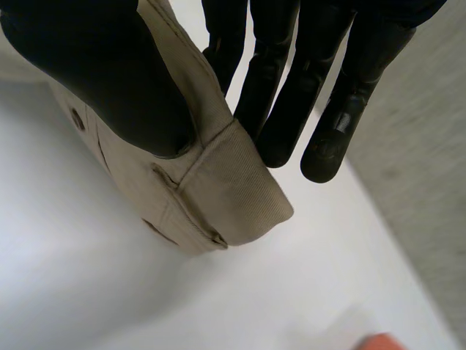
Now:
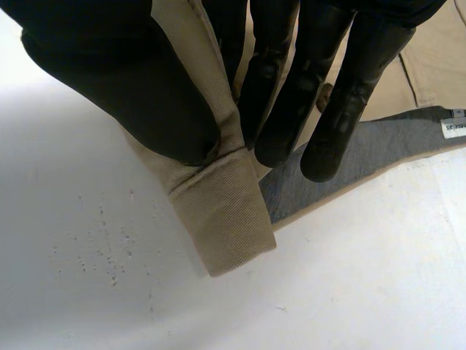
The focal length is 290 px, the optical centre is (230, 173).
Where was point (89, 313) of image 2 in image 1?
out of view
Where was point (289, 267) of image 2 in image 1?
out of view
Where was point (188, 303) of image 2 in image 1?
out of view
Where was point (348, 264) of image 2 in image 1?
out of view
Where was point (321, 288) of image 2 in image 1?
out of view
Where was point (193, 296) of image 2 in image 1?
out of view
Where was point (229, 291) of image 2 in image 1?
out of view
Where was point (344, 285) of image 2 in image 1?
out of view
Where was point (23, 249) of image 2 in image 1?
out of view
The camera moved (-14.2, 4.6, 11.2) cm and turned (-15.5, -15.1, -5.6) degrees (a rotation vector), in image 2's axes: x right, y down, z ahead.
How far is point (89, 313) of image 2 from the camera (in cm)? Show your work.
Same point in image 1: out of view, so can't triangulate
Depth ≈ 12.0 cm
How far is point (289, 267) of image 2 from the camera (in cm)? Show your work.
Same point in image 1: out of view, so can't triangulate
Depth ≈ 15.6 cm
